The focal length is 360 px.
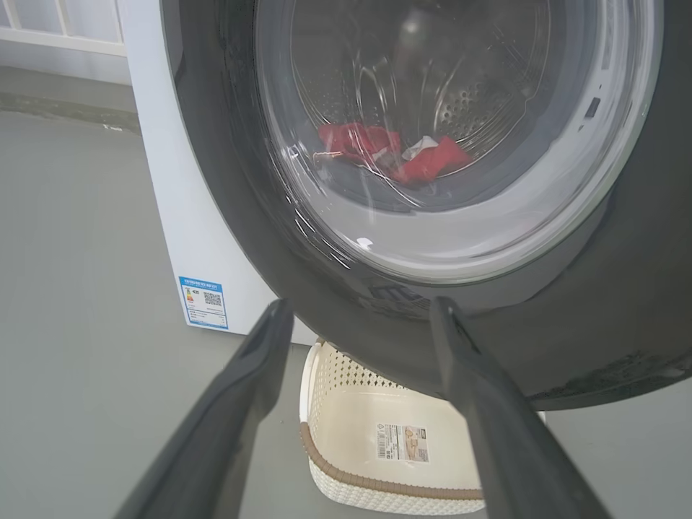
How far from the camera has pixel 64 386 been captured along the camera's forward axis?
1.753 ft

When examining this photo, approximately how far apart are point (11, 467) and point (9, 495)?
3.6 centimetres

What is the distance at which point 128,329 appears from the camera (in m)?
0.624

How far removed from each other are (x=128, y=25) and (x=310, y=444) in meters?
0.455

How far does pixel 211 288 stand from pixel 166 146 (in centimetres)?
22.8

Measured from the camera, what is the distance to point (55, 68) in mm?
1031

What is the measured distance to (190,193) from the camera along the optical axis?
44.4 cm

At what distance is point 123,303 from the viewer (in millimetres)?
662

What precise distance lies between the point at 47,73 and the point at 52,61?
55mm

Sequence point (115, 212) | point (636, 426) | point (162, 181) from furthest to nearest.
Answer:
point (115, 212), point (636, 426), point (162, 181)

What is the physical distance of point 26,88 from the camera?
3.257 feet

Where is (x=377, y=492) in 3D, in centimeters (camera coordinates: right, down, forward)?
(3.1, 23.2, 35.1)

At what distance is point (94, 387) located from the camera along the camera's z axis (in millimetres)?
539

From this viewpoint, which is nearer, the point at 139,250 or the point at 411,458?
the point at 411,458

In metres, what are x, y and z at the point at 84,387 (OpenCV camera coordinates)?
(-0.395, 0.194, 0.538)

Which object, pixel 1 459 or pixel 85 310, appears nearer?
pixel 1 459

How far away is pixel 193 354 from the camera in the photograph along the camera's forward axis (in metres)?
0.603

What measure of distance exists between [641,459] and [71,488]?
83.7cm

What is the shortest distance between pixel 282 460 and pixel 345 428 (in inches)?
3.86

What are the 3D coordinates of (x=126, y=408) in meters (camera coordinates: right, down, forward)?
(-0.321, 0.218, 0.524)

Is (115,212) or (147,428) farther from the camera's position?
(115,212)

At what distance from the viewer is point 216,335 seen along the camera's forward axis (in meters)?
0.637

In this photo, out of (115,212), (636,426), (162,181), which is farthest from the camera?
(115,212)
